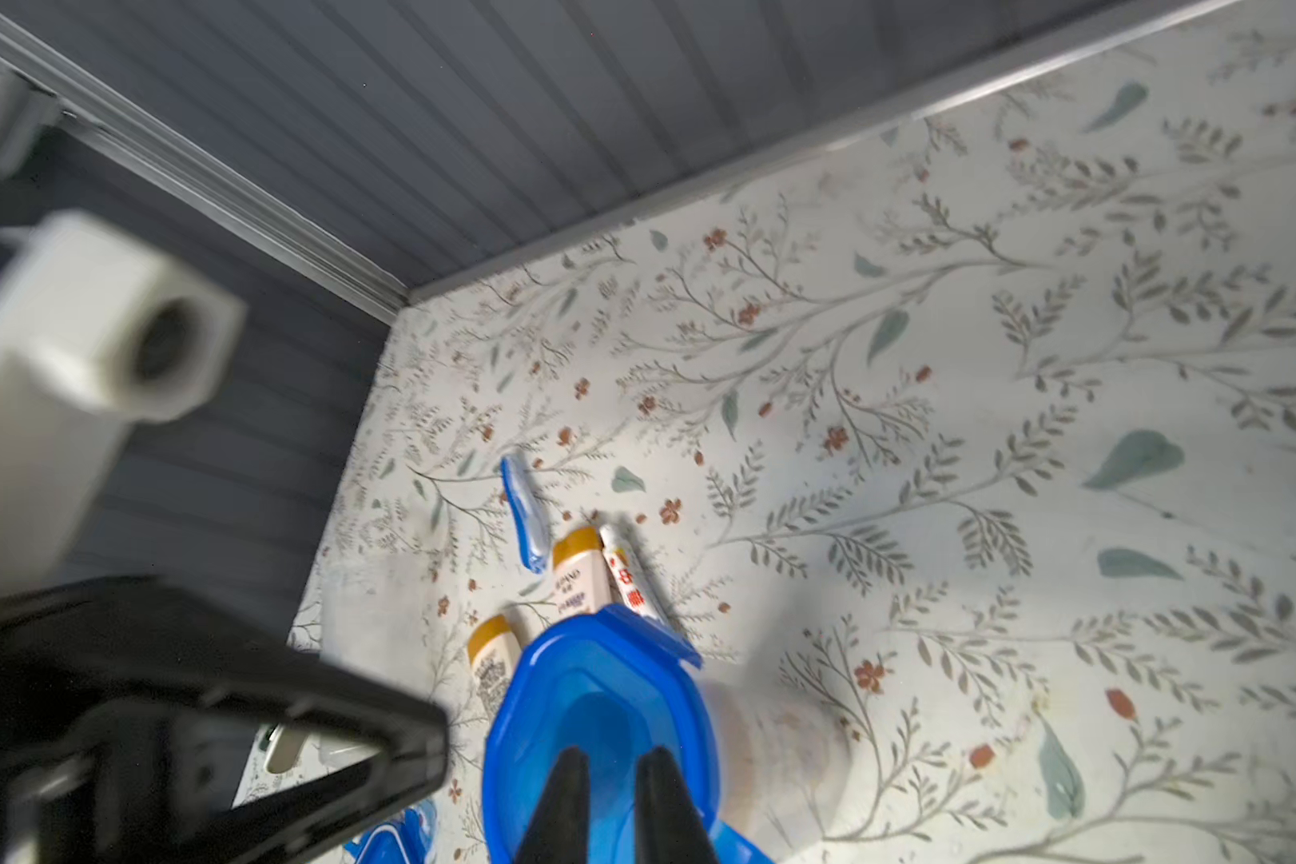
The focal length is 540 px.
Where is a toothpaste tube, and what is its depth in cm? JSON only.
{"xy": [533, 534], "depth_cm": 40.8}
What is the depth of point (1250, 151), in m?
0.224
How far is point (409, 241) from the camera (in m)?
0.667
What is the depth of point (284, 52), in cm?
44.9
